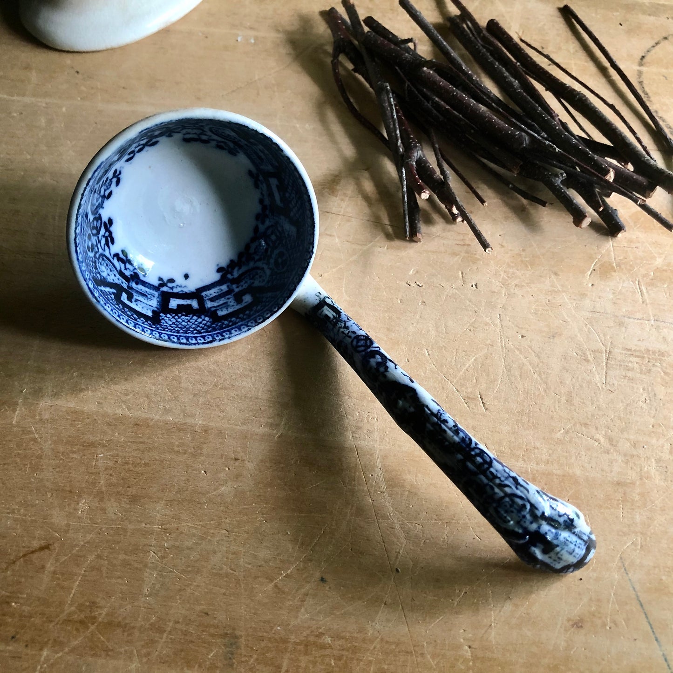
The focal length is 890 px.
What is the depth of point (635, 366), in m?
0.27
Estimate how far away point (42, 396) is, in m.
0.25
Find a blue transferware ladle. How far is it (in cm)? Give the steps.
Position in the image: (249, 262)
Endpoints: (100, 153), (589, 557)
Apparent size = √((589 - 100)² + (557 - 153)²) = 634 px
Actual size ≈ 18.0 cm
Distance from the camera = focal length × actual size / apparent size = 890 × 18.0 / 634 = 25.3 cm
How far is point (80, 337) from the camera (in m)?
0.26
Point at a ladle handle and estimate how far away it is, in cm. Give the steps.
Position in the image: (456, 449)
Endpoints: (297, 295), (580, 567)
Apparent size = √((580 - 297)² + (567 - 295)²) = 393 px
Actual size ≈ 10.2 cm
Distance from the camera = focal length × actual size / apparent size = 890 × 10.2 / 393 = 23.1 cm
